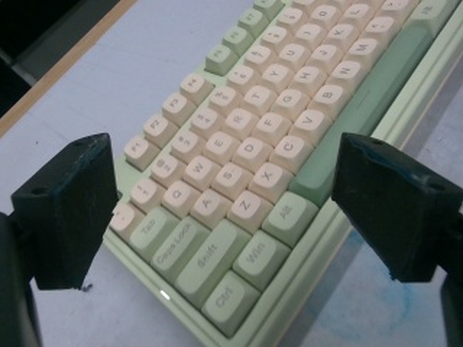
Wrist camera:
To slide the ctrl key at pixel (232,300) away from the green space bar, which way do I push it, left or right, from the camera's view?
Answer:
left
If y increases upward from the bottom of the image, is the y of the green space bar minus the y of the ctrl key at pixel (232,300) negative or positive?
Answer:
positive
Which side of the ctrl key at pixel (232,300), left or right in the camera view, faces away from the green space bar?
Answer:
left
